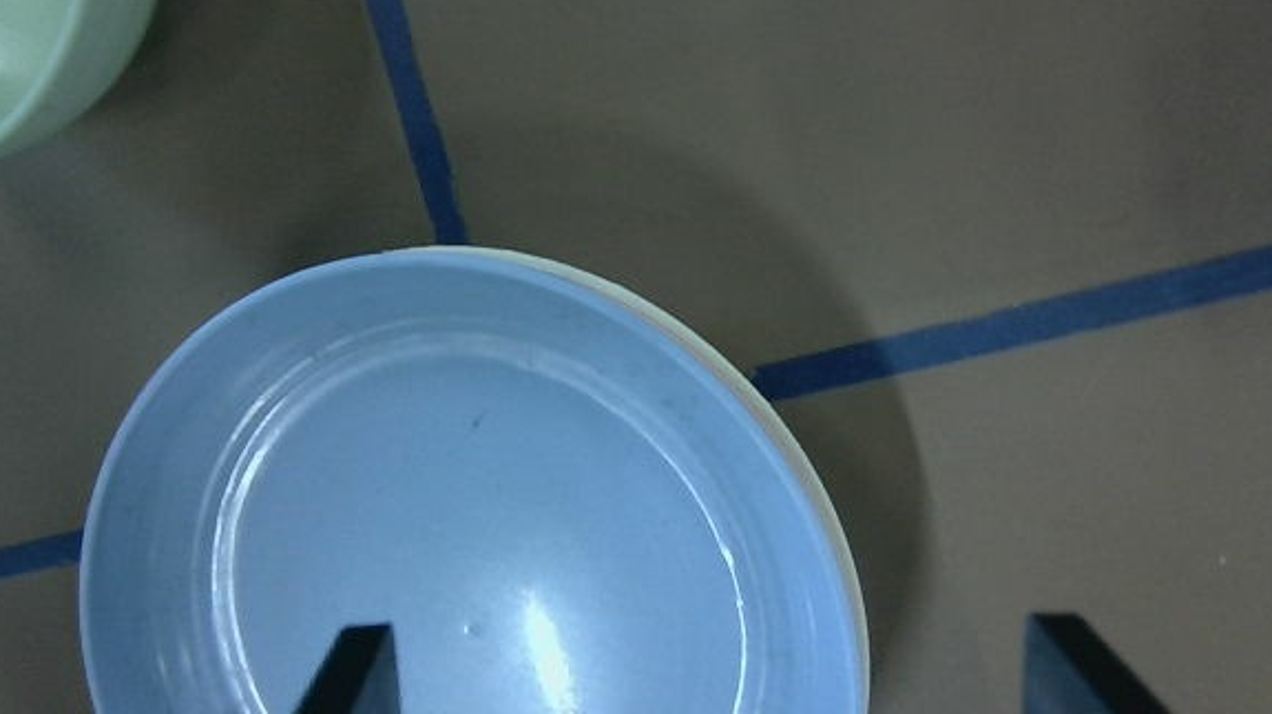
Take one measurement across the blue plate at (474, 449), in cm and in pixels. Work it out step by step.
Real span: about 19.2 cm
Edges: (89, 525), (837, 525)
Apparent span = 837 - 89 = 748 px
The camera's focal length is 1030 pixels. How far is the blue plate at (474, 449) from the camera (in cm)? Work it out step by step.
Distance from the camera = focal length * real span / apparent span = 1030 * 19.2 / 748 = 26.4 cm
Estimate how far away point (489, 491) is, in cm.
27.9
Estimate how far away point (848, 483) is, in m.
0.26
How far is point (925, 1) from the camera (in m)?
0.24
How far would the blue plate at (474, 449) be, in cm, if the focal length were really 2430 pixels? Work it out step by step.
Distance from the camera = focal length * real span / apparent span = 2430 * 19.2 / 748 = 62.4 cm
